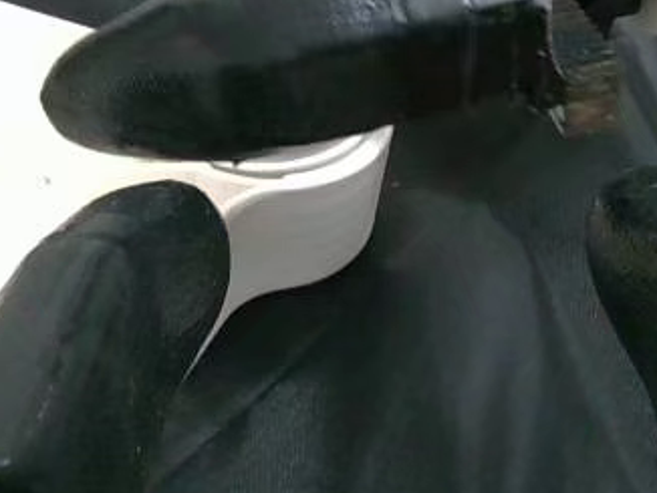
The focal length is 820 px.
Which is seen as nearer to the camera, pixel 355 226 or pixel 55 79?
pixel 55 79

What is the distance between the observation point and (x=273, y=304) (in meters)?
0.200

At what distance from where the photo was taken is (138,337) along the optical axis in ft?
0.237

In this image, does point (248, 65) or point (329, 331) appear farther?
point (329, 331)

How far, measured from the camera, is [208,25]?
9.4cm

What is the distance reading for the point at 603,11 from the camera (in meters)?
0.130

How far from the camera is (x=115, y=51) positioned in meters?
0.098

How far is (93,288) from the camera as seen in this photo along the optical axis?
0.070 metres

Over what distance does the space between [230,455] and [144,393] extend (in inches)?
4.09

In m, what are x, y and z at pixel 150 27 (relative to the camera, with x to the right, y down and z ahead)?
(-0.021, -0.026, 0.097)

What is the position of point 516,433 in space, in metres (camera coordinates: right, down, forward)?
(0.041, 0.040, 0.184)

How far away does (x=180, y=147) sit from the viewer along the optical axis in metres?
0.101

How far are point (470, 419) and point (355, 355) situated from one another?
2.9 cm

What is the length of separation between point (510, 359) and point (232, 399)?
0.065 m

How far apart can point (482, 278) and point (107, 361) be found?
0.513 feet

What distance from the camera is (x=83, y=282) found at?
2.76 inches

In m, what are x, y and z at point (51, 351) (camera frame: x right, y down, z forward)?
(-0.021, 0.008, 0.063)

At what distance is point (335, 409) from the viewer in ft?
0.600

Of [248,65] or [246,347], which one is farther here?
[246,347]
